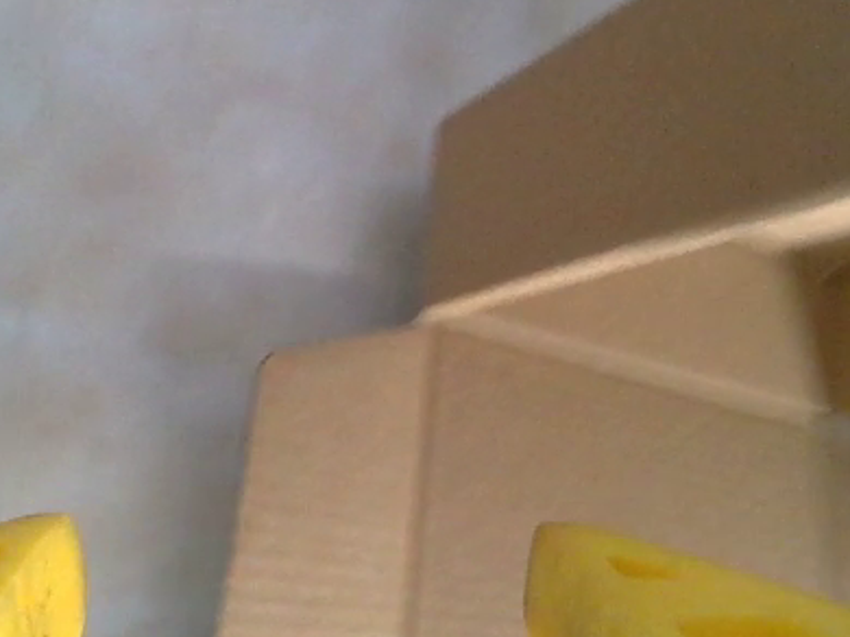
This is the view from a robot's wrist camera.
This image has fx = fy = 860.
Q: I'm aiming for the cardboard box at 733,166: left or right from here?
1) left 2) right
A: 2
Q: distance camera the cardboard box at 733,166
1) 21 centimetres 2) 13 centimetres
A: 2
